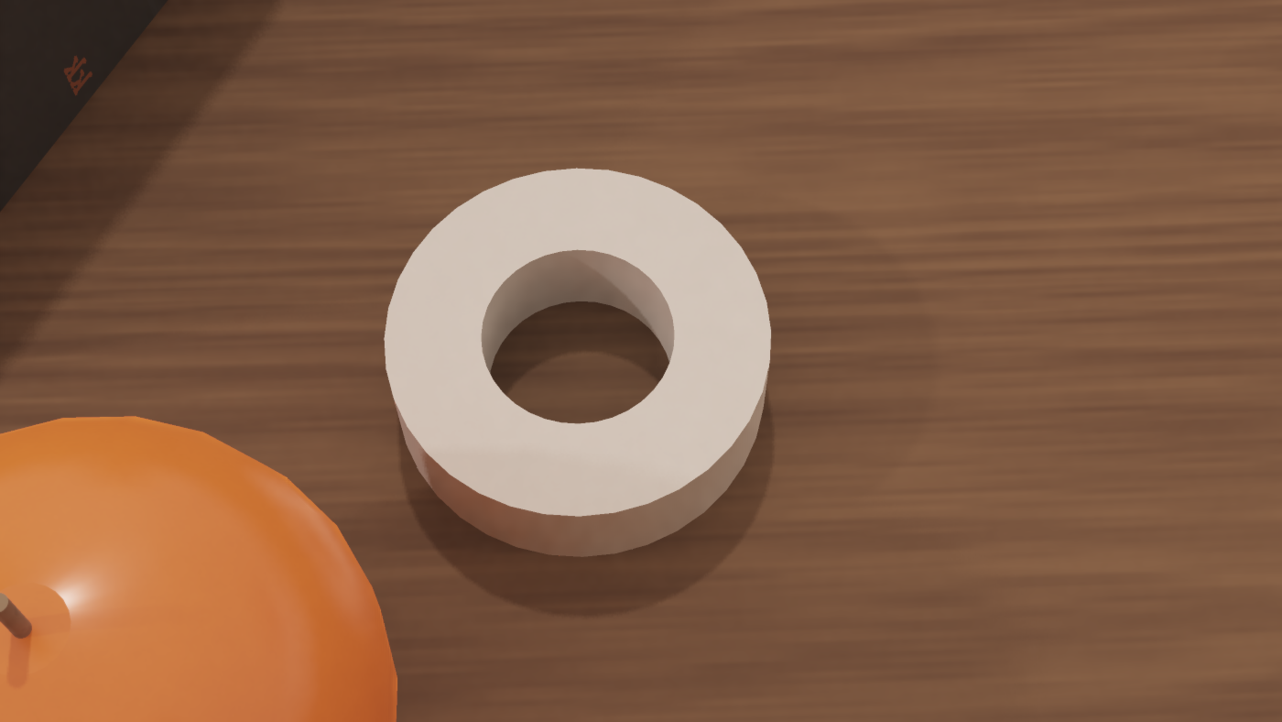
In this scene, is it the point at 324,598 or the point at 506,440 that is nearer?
the point at 324,598

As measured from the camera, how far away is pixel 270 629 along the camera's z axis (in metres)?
0.252

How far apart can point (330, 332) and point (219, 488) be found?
86mm

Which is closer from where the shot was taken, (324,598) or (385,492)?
(324,598)

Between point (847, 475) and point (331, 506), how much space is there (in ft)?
0.287

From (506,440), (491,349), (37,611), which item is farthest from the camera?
(491,349)

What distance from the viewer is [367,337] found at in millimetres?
345

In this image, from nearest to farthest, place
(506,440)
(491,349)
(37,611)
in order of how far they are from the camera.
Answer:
(37,611) → (506,440) → (491,349)

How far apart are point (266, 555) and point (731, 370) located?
0.307 feet

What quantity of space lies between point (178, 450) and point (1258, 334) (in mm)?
190

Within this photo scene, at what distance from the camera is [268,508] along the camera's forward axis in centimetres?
26.4

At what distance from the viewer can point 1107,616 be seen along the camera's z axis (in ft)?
1.061

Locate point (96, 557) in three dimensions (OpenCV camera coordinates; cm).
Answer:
(-6.9, 2.5, 24.8)

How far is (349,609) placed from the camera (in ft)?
0.874

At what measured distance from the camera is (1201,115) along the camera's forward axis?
365 millimetres

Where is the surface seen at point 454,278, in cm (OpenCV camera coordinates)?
(-3.1, -1.4, 32.9)

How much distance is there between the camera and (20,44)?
33.7cm

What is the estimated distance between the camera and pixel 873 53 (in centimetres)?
37.1

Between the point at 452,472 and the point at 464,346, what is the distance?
0.073ft

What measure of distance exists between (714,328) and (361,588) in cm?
8.1

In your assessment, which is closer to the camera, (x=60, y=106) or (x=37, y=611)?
(x=37, y=611)

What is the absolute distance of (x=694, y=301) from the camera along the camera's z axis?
1.073ft

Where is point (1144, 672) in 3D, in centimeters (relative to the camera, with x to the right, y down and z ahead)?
(8.2, 5.1, 31.9)
